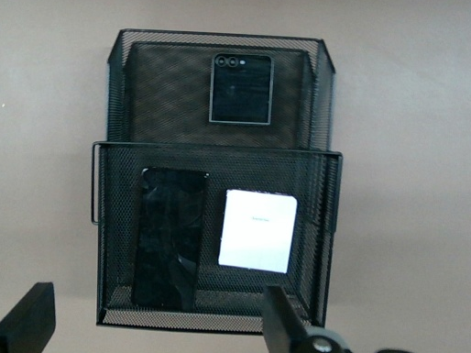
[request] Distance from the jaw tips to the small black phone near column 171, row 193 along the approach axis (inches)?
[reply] 8.7in from the fingertips.
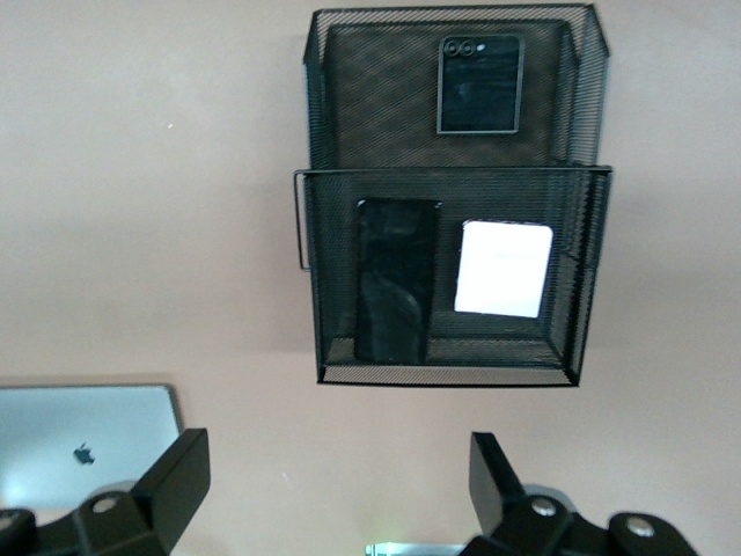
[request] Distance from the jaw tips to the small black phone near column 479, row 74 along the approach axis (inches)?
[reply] 10.2in from the fingertips.
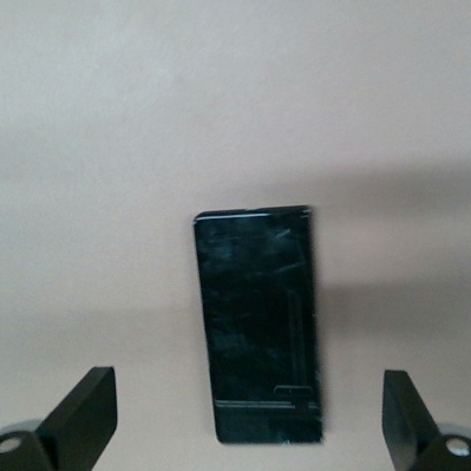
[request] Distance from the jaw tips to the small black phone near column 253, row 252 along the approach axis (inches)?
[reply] 4.6in from the fingertips.
